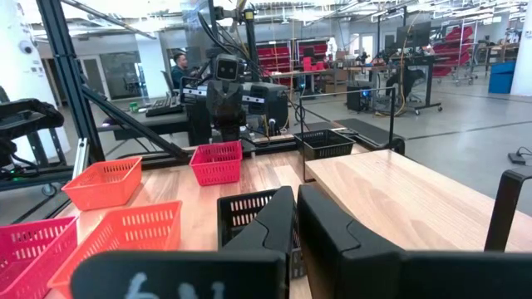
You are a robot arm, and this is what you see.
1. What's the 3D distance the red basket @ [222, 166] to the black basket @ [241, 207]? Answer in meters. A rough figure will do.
0.21
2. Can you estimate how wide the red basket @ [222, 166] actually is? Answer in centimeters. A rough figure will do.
11
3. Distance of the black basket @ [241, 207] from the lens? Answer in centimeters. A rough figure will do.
43
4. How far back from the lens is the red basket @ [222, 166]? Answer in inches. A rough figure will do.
25
